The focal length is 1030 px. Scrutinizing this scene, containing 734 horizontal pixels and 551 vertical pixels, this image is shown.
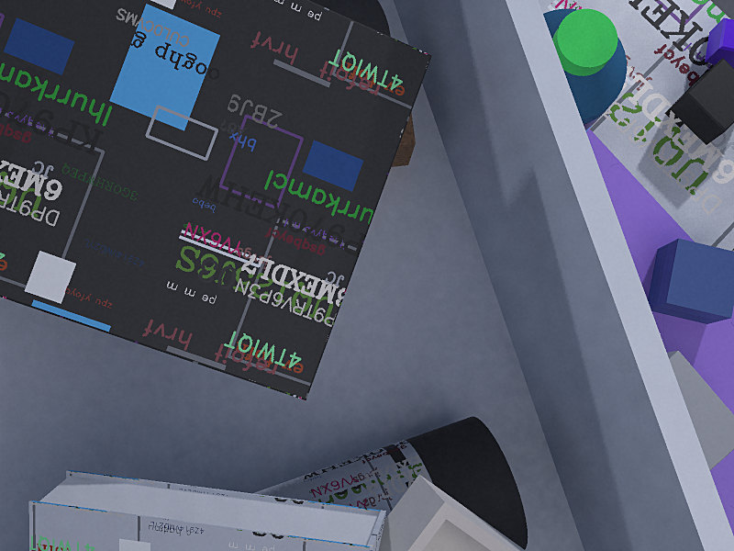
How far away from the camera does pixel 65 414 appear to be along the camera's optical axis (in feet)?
1.942

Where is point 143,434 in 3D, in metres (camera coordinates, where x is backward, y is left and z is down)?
(-0.592, 0.128, 0.091)

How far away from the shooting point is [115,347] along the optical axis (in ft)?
1.963

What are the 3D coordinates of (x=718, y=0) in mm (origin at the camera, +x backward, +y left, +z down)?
(-1412, -480, -375)

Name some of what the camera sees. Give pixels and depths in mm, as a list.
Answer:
- cube (708,103): 603 mm

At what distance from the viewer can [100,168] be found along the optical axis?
38.8 cm

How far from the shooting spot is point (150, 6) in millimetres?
390

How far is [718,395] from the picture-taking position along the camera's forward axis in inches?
24.08

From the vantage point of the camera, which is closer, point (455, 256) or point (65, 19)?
point (65, 19)

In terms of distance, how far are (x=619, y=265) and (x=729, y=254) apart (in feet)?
0.718

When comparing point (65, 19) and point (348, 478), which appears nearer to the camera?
point (65, 19)

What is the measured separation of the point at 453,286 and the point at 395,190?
0.220 ft

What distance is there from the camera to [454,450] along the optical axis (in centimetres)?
53.1

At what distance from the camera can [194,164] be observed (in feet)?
1.304

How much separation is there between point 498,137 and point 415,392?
0.179 m

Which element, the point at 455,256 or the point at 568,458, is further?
the point at 455,256

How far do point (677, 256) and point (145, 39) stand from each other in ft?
1.090

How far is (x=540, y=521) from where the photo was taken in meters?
0.595
